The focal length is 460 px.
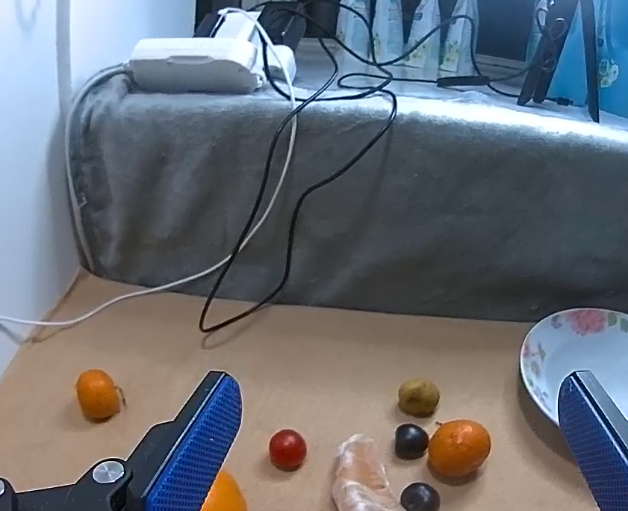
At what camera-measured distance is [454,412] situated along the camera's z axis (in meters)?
0.320

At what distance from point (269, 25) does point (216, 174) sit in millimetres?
157

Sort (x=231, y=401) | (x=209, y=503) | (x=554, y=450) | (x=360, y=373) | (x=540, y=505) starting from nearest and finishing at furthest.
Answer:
(x=231, y=401), (x=209, y=503), (x=540, y=505), (x=554, y=450), (x=360, y=373)

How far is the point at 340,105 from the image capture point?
354mm

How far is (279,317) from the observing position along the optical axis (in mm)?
423

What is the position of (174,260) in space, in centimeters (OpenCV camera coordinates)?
(-13.9, 0.5, 44.2)

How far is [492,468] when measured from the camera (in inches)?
10.66

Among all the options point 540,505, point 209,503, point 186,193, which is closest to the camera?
point 209,503

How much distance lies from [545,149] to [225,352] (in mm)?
314

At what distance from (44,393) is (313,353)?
0.236 metres

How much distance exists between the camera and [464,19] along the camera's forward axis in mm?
714

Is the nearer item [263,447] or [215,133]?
[263,447]

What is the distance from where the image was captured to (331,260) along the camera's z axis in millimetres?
415

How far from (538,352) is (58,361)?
1.358 feet

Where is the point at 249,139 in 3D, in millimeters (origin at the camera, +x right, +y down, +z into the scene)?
(-55, -95, 370)

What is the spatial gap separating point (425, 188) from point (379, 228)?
0.174ft

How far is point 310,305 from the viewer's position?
439mm

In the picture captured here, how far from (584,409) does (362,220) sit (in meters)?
0.311

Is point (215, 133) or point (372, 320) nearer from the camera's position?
point (215, 133)

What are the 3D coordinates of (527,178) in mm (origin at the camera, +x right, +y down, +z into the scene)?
(173, -64, 344)

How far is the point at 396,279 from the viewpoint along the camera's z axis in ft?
1.349

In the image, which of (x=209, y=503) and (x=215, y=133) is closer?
(x=209, y=503)

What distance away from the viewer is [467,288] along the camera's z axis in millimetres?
405
